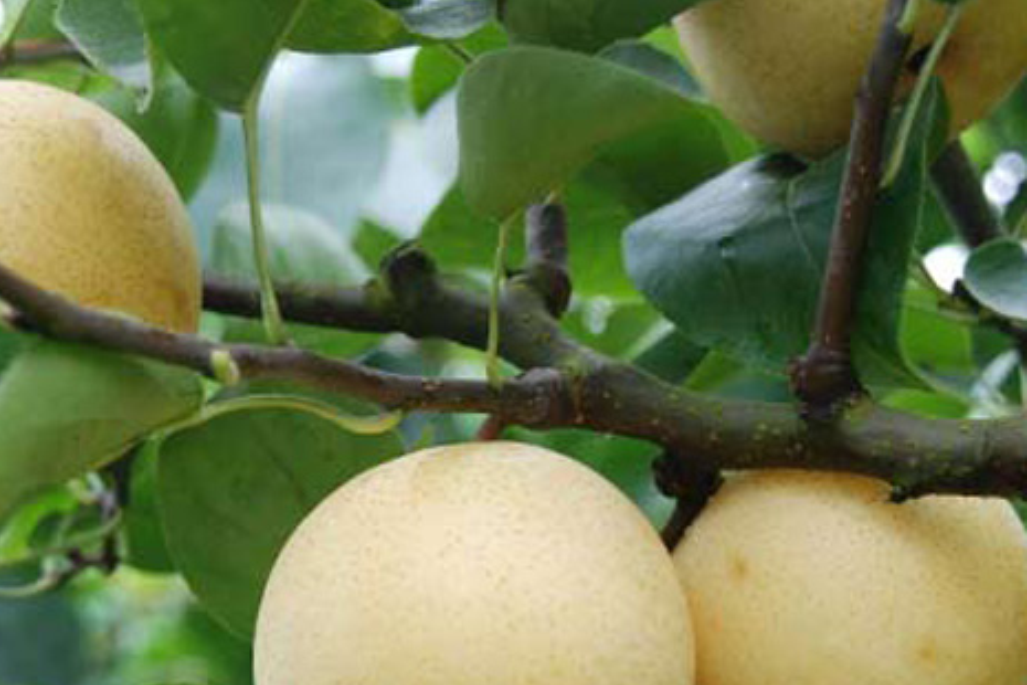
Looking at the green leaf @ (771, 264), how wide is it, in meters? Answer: Probably around 0.055 meters.
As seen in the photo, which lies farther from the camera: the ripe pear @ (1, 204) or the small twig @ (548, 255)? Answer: Looks like the small twig.
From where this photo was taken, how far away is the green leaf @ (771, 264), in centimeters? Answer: Roughly 57.1 centimeters.
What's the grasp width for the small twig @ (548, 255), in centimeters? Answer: I'd estimate 0.9 centimeters.
